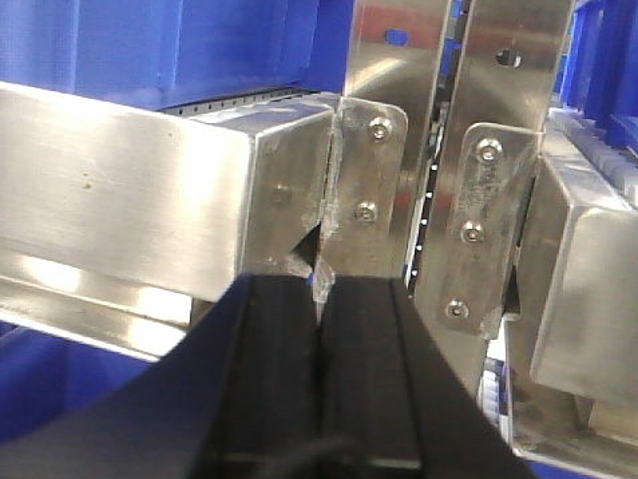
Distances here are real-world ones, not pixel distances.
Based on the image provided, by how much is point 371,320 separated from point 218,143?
5.51 inches

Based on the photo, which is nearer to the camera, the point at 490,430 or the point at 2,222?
the point at 490,430

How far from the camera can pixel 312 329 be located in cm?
9.7

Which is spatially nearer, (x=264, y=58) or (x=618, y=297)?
(x=618, y=297)

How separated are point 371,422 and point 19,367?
79.9 cm

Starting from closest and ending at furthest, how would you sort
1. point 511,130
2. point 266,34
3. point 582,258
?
point 582,258
point 511,130
point 266,34

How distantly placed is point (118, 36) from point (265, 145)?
155mm

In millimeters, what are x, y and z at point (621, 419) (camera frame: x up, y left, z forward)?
(-70, -119, 272)

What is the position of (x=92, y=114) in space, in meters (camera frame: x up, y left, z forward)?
(0.045, 0.081, 0.231)

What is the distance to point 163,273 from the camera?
24.1cm

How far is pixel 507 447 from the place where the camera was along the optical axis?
0.072 meters

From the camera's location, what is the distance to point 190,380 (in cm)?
7.8

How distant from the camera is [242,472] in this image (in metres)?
0.071

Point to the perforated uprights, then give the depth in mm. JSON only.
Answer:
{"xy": [407, 90], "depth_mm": 347}

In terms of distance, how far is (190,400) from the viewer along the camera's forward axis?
2.88 inches

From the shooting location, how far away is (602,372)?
0.236 m

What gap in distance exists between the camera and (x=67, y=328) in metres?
0.276

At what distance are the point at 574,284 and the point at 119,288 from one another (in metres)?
0.170
